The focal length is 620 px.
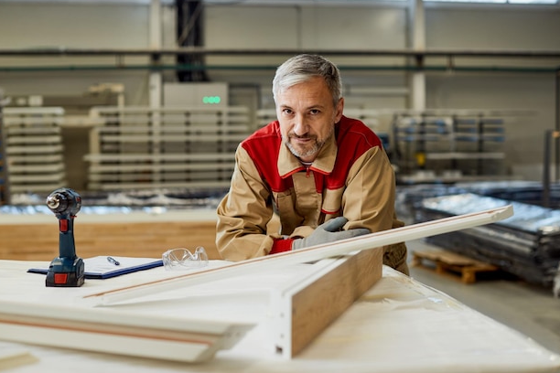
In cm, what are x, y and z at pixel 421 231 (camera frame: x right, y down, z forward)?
(38, 12, 167)

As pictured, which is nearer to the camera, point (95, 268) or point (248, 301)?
point (248, 301)

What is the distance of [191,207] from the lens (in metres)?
7.50

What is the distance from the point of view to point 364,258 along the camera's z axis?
191cm

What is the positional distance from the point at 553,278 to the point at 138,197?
19.8 ft

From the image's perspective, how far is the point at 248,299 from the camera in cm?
179

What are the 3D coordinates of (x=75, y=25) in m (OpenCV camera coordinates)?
(-4.47, -3.53, 13.53)

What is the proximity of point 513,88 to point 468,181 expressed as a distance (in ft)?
9.58

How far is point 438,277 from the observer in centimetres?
678

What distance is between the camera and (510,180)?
13157 millimetres

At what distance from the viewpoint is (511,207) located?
1.65 meters

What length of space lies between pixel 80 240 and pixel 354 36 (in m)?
10.4

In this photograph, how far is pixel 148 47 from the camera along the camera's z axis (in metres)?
13.5

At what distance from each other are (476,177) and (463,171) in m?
1.33

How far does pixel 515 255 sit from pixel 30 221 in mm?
4516

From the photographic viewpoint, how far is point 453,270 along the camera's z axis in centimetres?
697

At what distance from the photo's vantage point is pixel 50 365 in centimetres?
136

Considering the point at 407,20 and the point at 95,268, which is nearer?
the point at 95,268

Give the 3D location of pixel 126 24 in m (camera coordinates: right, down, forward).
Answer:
(-3.38, -3.58, 13.63)

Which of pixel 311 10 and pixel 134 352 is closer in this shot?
pixel 134 352

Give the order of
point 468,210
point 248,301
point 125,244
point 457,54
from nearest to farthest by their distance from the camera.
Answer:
point 248,301 < point 125,244 < point 468,210 < point 457,54

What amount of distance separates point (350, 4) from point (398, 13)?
1.15 meters

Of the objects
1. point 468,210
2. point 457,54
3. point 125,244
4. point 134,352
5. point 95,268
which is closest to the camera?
point 134,352
